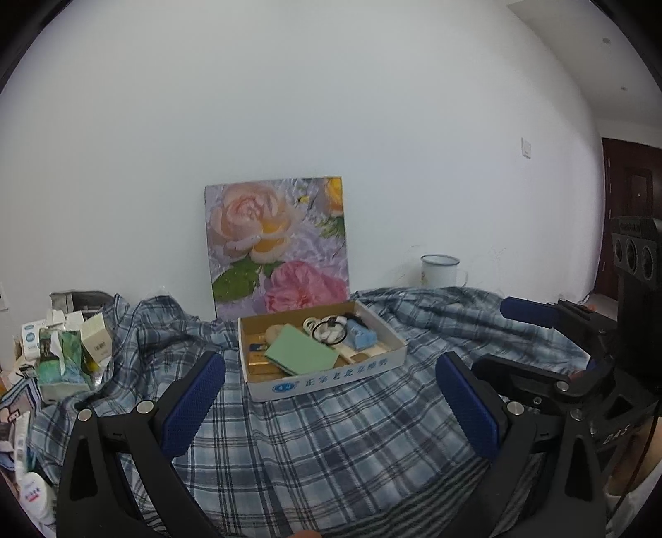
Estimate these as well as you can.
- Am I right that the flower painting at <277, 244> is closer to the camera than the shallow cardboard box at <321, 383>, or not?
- no
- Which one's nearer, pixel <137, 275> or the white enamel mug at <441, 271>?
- pixel <137, 275>
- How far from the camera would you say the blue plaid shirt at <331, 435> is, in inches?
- 9.9 inches
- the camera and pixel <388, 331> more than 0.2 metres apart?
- yes
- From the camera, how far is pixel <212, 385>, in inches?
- 3.6 inches
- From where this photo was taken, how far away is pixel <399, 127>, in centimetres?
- 58.0 centimetres
